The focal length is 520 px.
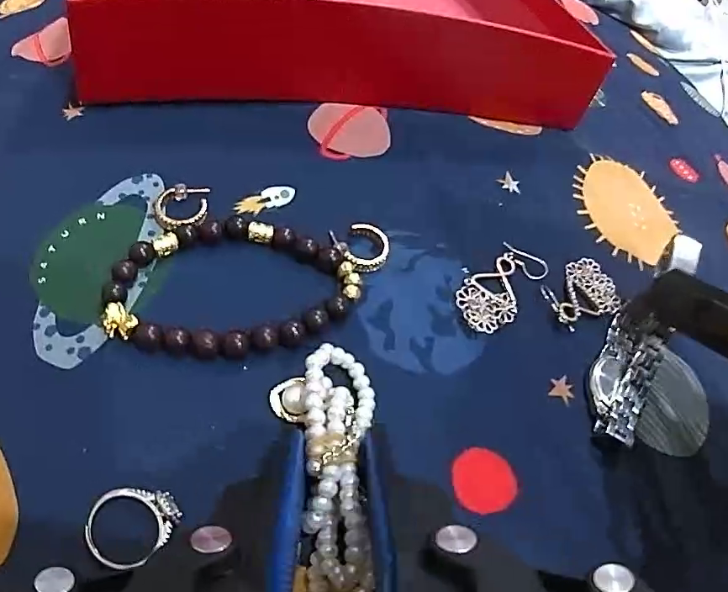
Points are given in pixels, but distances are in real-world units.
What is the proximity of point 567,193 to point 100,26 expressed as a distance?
0.205 m

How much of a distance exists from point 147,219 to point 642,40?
0.528 meters

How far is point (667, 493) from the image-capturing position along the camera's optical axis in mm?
145

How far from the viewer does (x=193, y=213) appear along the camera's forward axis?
0.533 ft

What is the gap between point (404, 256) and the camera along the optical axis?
0.173m

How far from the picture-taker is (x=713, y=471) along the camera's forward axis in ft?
0.504

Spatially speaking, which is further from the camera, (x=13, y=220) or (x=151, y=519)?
(x=13, y=220)

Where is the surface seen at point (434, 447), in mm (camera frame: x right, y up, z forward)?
(20, -41, 137)

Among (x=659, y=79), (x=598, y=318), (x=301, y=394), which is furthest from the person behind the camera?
(x=659, y=79)

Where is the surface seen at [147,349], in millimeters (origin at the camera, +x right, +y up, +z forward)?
(-59, -14, 132)

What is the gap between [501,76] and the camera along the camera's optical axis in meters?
0.212

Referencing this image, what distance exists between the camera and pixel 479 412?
14.6cm

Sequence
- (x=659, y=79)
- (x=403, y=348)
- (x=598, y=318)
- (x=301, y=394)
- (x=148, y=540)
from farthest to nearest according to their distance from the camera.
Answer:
(x=659, y=79)
(x=598, y=318)
(x=403, y=348)
(x=301, y=394)
(x=148, y=540)

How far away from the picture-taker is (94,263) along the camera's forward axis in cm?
14.2

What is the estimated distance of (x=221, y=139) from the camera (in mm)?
186

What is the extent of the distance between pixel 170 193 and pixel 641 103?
322mm

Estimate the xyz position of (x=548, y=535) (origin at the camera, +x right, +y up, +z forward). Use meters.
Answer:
(0.053, -0.067, 0.128)

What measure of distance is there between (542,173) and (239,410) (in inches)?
6.69

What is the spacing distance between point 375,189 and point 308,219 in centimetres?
3.1

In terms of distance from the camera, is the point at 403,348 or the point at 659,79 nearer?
the point at 403,348

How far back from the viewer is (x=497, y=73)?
21.1cm

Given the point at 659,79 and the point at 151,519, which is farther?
the point at 659,79

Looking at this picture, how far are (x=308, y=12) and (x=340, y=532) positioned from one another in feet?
0.560
